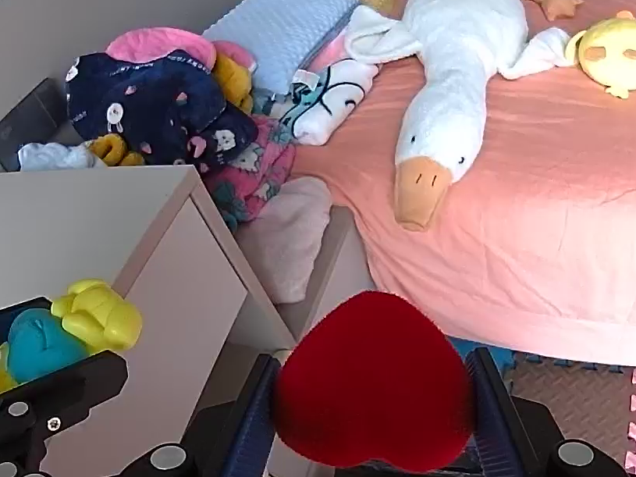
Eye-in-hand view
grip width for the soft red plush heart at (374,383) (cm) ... 4.5
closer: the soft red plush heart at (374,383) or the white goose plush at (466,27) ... soft red plush heart
